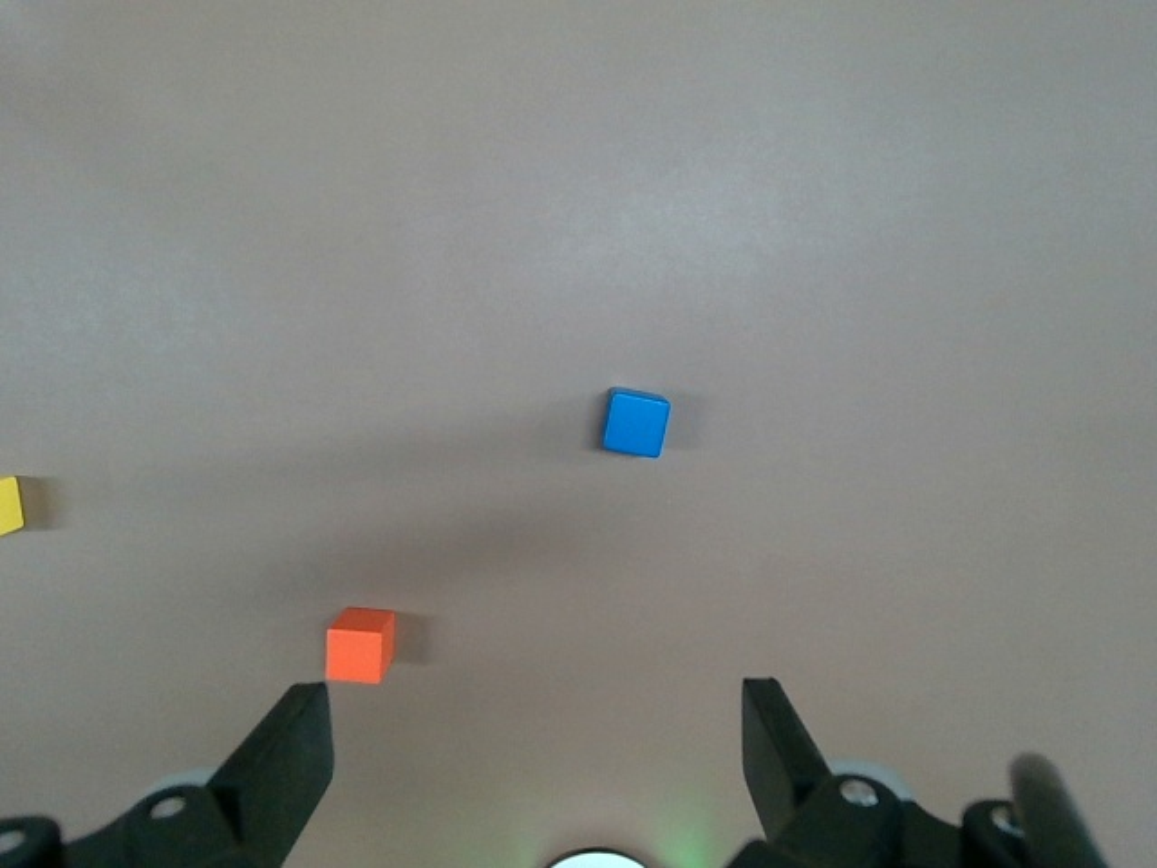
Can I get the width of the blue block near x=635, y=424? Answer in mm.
52 mm

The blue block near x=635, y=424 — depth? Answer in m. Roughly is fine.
0.59 m

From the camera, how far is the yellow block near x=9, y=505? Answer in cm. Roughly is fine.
64 cm

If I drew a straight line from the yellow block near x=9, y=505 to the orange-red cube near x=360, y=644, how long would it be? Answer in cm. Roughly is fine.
35 cm

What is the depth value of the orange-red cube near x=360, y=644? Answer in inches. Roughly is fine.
25 in

